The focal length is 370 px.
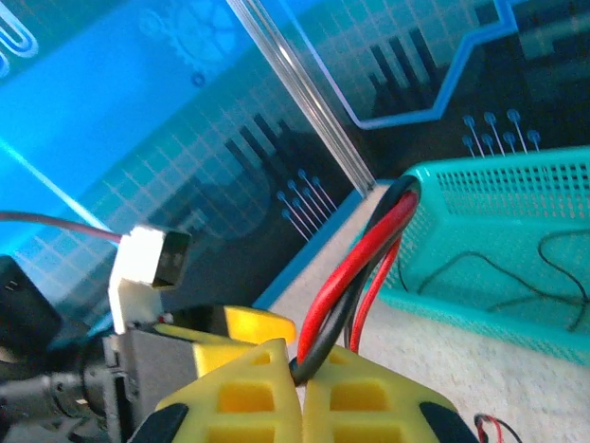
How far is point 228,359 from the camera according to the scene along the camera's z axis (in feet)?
0.61

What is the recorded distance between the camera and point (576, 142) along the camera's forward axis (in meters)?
0.51

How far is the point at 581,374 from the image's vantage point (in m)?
0.37

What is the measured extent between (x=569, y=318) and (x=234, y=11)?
757mm

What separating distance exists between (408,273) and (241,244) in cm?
37.0

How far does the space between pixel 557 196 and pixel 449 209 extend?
167 mm

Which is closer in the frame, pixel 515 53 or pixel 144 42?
pixel 515 53

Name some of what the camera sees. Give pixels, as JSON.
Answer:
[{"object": "black cable", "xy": [347, 302]}]

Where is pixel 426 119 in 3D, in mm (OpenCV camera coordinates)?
(238, -184, 667)

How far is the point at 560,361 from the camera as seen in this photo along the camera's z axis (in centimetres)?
38.5

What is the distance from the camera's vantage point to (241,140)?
2.575ft

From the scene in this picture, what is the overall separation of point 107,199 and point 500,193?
658mm

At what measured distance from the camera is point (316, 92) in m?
0.82

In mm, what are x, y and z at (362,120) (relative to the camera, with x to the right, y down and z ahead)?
(145, -216, 799)

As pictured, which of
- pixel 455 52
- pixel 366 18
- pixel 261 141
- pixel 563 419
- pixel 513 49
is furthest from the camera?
pixel 261 141

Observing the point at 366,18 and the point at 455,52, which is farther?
the point at 366,18

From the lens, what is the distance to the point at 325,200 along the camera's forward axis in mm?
907

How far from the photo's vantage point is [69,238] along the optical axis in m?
0.65
